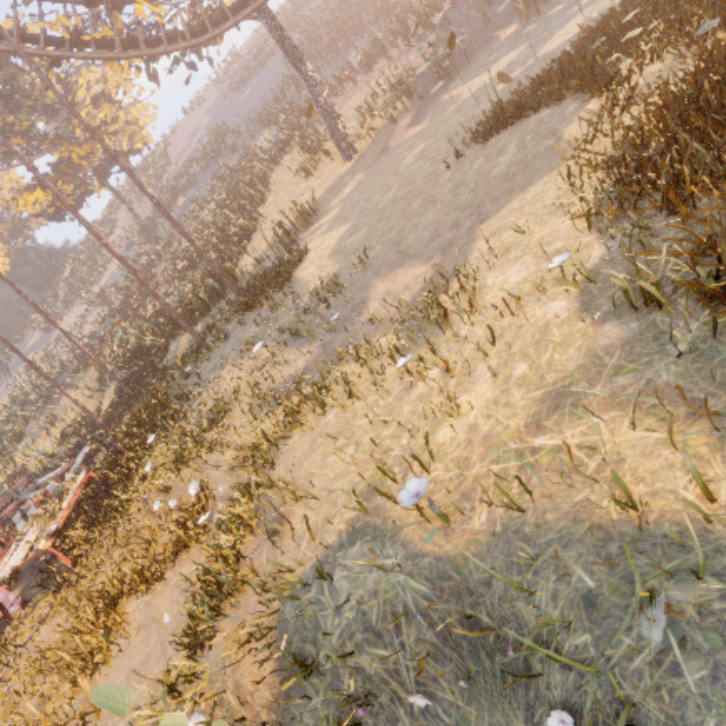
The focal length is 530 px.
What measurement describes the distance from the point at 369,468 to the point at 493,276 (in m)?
3.32

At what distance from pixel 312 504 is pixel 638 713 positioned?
3.55 metres

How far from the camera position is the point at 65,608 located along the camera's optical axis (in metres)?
8.61

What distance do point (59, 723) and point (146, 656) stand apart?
1.46m

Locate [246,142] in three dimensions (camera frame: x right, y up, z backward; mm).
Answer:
(-9333, 17205, -43863)

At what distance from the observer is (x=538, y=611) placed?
285cm

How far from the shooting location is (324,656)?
13.3 ft

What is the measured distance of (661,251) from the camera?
168 inches

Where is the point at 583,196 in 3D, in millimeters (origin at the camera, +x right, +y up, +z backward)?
(2493, 1864, -6382)

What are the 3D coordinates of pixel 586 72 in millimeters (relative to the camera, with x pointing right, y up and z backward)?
(3894, 5024, -10042)

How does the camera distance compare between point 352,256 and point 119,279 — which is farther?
point 119,279

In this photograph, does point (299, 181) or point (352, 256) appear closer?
point (352, 256)

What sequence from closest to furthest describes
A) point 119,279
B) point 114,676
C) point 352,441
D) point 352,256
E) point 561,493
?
1. point 561,493
2. point 352,441
3. point 114,676
4. point 352,256
5. point 119,279

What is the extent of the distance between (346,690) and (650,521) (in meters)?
2.65

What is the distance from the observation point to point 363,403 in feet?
21.5

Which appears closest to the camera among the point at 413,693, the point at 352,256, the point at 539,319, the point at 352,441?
the point at 413,693

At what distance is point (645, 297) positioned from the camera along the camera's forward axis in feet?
13.4

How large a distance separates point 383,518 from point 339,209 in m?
16.3

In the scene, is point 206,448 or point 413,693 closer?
point 413,693

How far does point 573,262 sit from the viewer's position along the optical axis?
510 cm

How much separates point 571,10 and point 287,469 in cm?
1754

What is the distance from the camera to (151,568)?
7.52 meters

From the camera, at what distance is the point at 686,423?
10.1 ft
